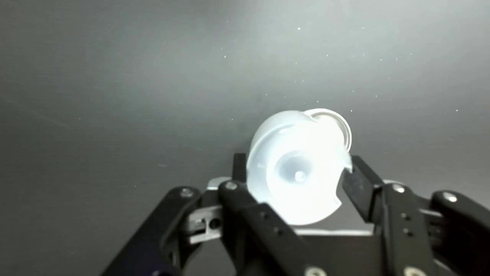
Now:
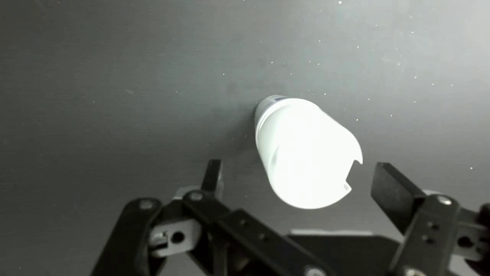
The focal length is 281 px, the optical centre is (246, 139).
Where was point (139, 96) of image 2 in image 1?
[171, 164]
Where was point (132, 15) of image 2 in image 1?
[142, 103]
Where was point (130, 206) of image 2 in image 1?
on the gripper
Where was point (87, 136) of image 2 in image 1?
[139, 215]
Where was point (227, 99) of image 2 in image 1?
[243, 137]
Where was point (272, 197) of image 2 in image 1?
hidden
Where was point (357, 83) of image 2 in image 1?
[339, 82]
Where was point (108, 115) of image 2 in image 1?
[150, 190]
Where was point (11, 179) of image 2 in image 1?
out of view
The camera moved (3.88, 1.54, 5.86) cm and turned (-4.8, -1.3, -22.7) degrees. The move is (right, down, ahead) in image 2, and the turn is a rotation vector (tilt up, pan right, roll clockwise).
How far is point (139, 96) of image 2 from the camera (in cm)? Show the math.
Match in image 1: (171, 164)
Lens distortion: small
Corrected for the turn = (171, 164) rotated by (4.8, 1.3, 22.7) degrees = (178, 111)
Shift in x = 178 - 139 = 39 px
Pixels from centre = 178 - 246 = -68 px
Depth = (focal length * move right - pixels from centre * move ahead) / shift = (281 * 3.88 - (-68) * 5.86) / 39 = (1090.28 - (-398.48)) / 39 = 1488.76 / 39 = 38.2 cm
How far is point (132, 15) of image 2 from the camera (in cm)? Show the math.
Match in image 1: (142, 103)
Lens distortion: small
Corrected for the turn = (142, 103) rotated by (4.8, 1.3, 22.7) degrees = (174, 43)
Shift in x = 174 - 132 = 42 px
Pixels from centre = 174 - 246 = -72 px
Depth = (focal length * move right - pixels from centre * move ahead) / shift = (281 * 3.88 - (-72) * 5.86) / 42 = (1090.28 - (-421.92)) / 42 = 1512.2 / 42 = 36.0 cm
